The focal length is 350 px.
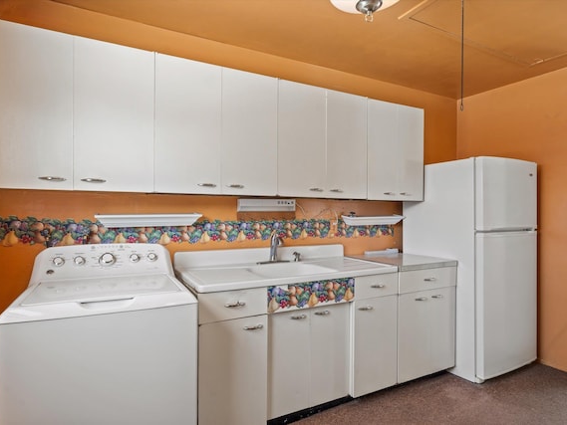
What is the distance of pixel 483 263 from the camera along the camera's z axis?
2.56 meters

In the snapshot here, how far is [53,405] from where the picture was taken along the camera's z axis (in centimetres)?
136

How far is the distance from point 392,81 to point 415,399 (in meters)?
2.60

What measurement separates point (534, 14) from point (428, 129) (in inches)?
58.2

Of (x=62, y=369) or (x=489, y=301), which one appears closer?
(x=62, y=369)

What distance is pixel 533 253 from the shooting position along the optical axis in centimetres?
289

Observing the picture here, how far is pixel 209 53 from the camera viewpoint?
7.99 feet

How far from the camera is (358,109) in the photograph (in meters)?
2.64

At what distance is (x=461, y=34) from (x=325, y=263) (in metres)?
1.79

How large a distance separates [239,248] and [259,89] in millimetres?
1087

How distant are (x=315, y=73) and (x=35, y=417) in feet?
8.98

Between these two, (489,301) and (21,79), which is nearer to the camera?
(21,79)

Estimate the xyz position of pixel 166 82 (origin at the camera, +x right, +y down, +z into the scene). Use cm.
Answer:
(-65, -73, 196)

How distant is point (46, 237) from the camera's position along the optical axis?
6.43 ft

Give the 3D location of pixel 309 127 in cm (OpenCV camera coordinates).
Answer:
(18, -58, 243)

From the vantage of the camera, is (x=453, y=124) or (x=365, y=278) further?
(x=453, y=124)

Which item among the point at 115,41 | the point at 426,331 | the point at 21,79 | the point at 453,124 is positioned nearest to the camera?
the point at 21,79

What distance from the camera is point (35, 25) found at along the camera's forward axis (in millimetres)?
1962

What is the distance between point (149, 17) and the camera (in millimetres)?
2133

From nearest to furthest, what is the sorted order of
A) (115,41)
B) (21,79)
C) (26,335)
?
(26,335) < (21,79) < (115,41)

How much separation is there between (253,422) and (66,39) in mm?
2212

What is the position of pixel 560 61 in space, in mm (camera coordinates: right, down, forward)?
(2154, -1178, 2760)

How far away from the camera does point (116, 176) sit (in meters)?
1.84
